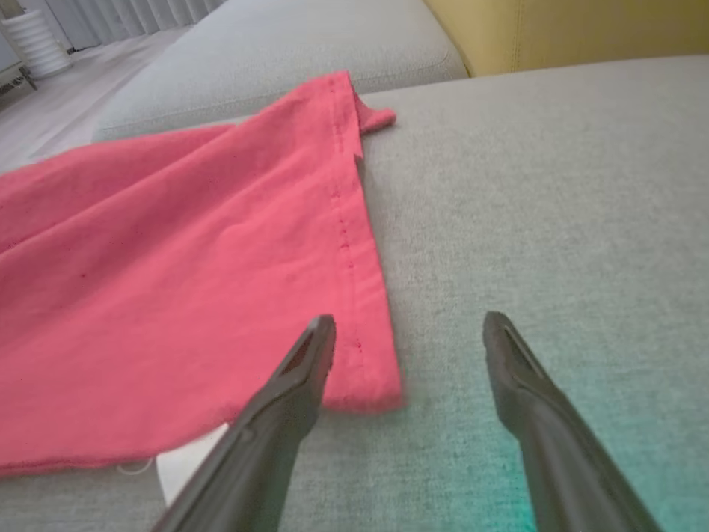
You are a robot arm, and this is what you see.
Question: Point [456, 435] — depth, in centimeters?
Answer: 10.5 centimeters

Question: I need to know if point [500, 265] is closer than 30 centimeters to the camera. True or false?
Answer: true

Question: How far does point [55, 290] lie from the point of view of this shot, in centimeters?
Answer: 17.8 centimeters

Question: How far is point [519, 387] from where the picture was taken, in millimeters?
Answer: 76 millimeters

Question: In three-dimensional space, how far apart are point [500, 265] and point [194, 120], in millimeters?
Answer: 512 millimeters

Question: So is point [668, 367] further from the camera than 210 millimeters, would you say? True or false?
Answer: false

